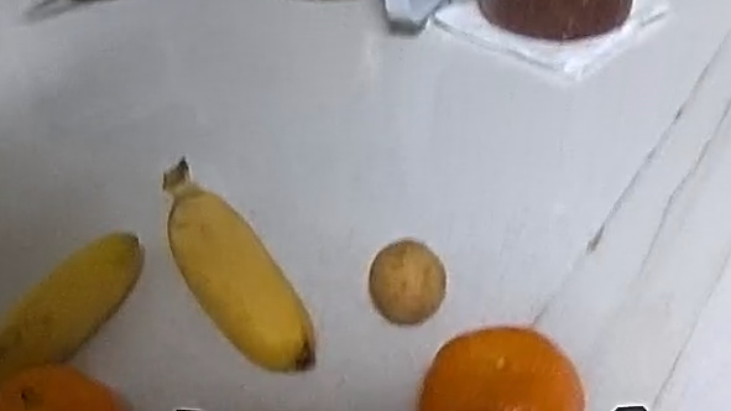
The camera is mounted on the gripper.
Prompt: In the camera image, is it false that the small brown round fruit located at (x=406, y=277) isn't on the banana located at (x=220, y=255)'s right?
Options: yes | no
Response: yes

Prompt: If the small brown round fruit located at (x=406, y=277) were pulled directly toward the banana, would it move to the left or right in the image?
Options: left | right
Response: left

